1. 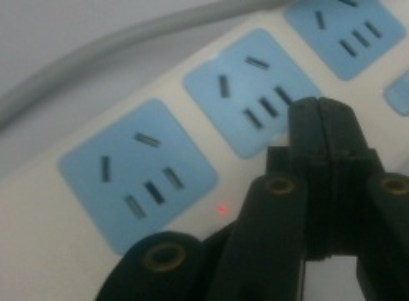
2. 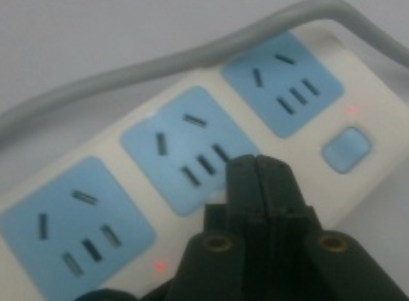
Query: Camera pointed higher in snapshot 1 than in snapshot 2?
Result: No.
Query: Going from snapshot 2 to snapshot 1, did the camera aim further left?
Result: Yes.
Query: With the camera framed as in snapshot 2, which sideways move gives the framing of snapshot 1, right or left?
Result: Left.
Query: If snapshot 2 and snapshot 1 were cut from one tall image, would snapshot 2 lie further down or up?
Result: Up.
